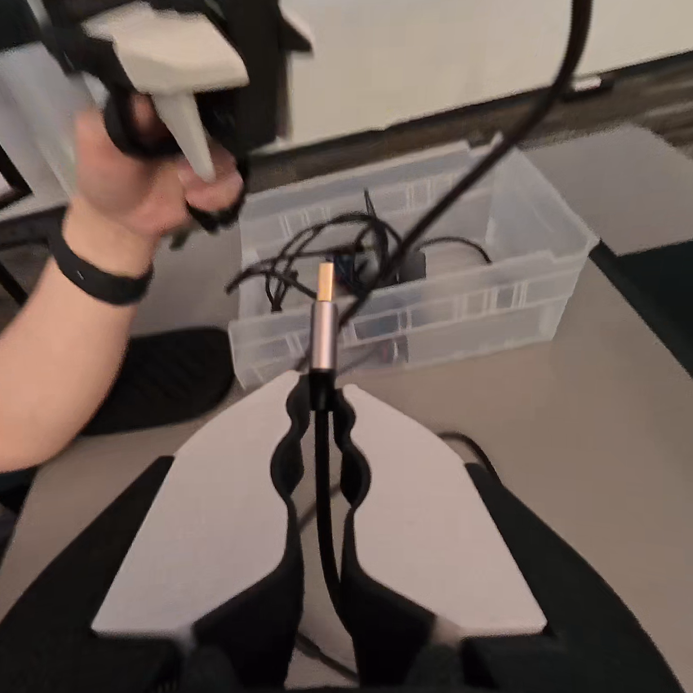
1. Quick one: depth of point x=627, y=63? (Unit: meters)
2.789 m
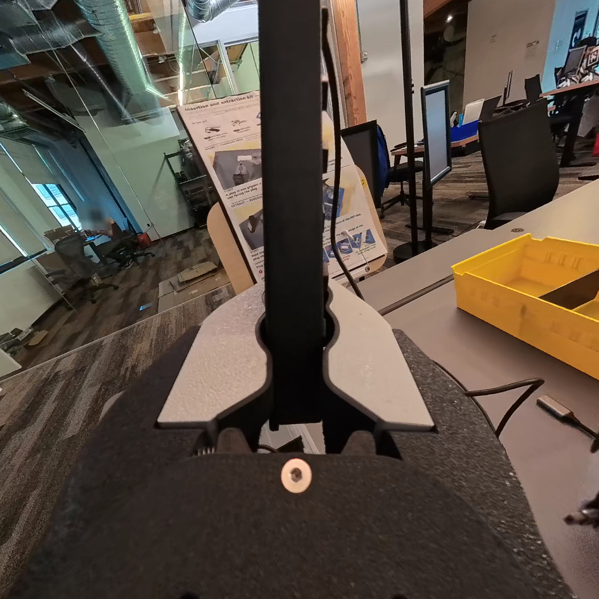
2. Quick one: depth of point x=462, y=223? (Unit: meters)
2.608 m
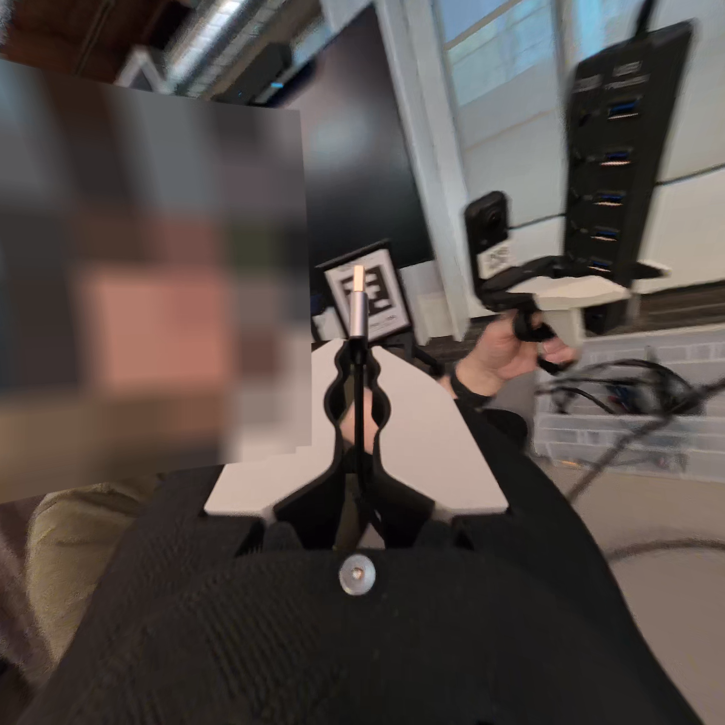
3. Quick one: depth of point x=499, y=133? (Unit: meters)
2.322 m
